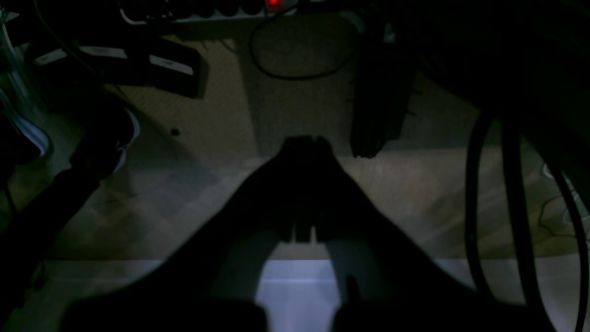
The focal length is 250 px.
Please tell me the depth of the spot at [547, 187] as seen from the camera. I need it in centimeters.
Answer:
roughly 82.3 cm
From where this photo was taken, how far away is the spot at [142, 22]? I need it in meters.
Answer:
roughly 0.453 m
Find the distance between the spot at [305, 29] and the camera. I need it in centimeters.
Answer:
roughly 50.3 cm
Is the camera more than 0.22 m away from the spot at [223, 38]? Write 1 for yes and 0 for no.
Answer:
1
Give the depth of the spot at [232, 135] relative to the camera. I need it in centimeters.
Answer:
roughly 69.0 cm
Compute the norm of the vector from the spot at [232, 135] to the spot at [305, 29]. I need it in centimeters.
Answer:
roughly 33.1 cm
